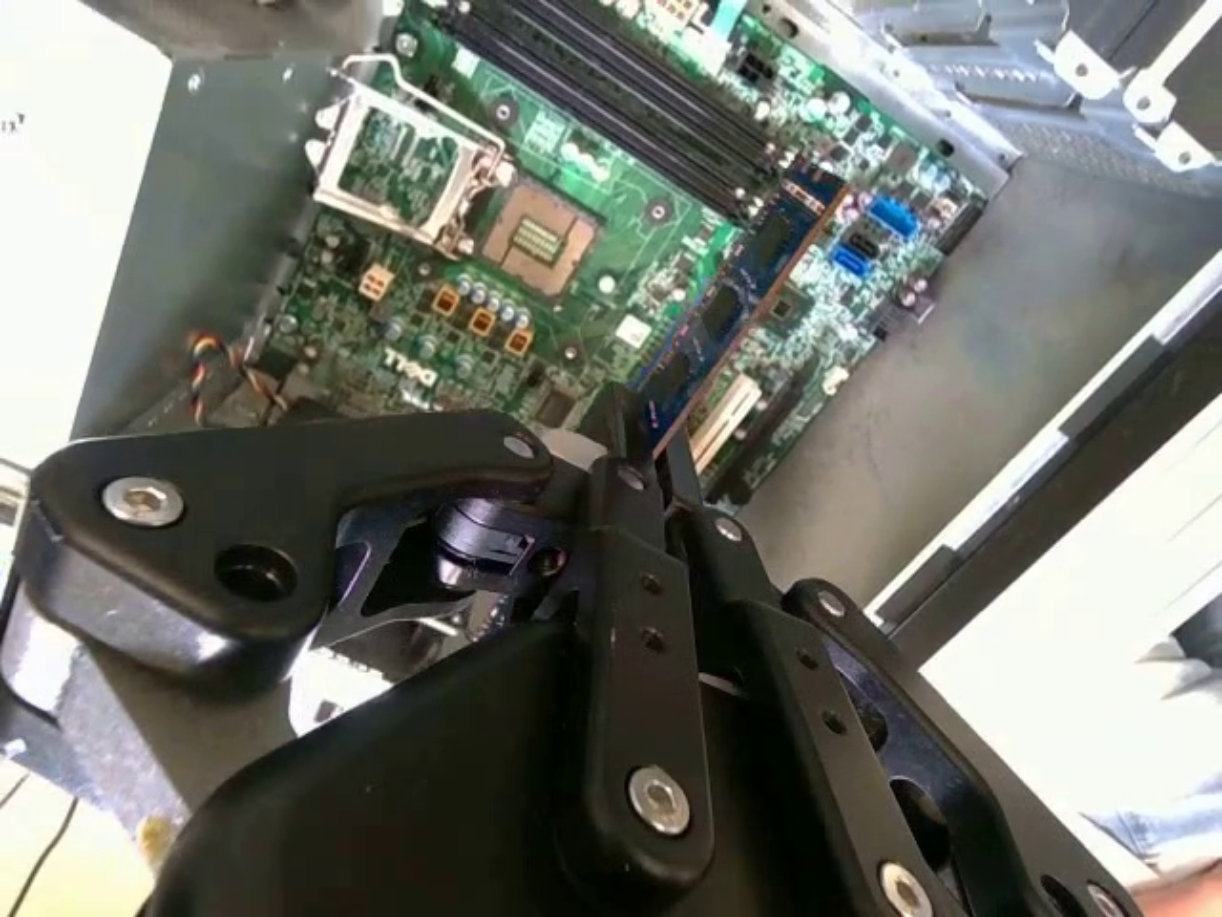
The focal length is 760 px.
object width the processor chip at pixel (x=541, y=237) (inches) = 1.5
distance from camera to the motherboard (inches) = 12.4
